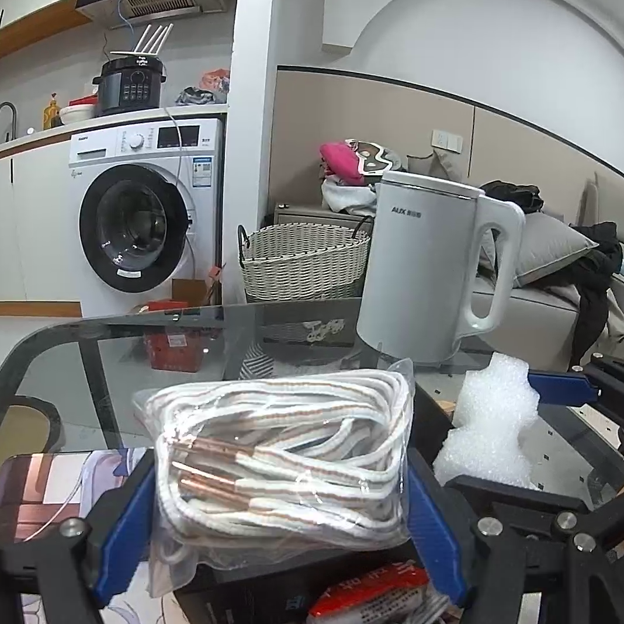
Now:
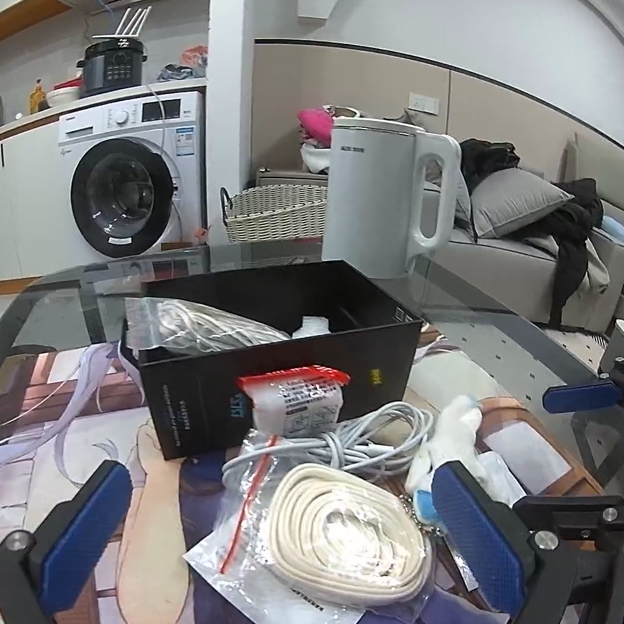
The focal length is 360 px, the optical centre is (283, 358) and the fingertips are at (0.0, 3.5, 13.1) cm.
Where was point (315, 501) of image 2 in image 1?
out of view
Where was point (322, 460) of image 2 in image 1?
out of view
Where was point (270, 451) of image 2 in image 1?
out of view
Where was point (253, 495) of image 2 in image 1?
out of view
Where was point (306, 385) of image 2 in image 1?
[386, 597]
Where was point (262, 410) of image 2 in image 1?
out of view
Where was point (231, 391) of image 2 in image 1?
[289, 594]
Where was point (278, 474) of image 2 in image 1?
out of view
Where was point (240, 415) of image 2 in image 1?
[295, 608]
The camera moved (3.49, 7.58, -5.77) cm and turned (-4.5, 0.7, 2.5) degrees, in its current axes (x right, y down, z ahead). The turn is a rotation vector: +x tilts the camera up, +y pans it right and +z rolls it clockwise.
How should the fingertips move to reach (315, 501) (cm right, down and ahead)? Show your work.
Same point in image 1: out of view, so can't triangulate
Estimated depth ≈ 16.1 cm
Right of the camera ≈ 1.5 cm
Down from the camera ≈ 6.8 cm
Offset = (right, down, depth) − fingertips = (1.5, 6.8, 16.1) − (0.0, 3.5, 13.1) = (1.5, 3.3, 3.0) cm
Would closing now pinch that exact spot? no
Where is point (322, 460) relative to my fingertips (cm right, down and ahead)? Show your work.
Same point in image 1: out of view, so can't triangulate
Estimated depth ≈ 19.2 cm
Right of the camera ≈ 2.2 cm
Down from the camera ≈ 5.6 cm
Offset = (right, down, depth) − fingertips = (2.2, 5.6, 19.2) − (0.0, 3.5, 13.1) = (2.2, 2.1, 6.1) cm
Would closing now pinch that exact spot? no
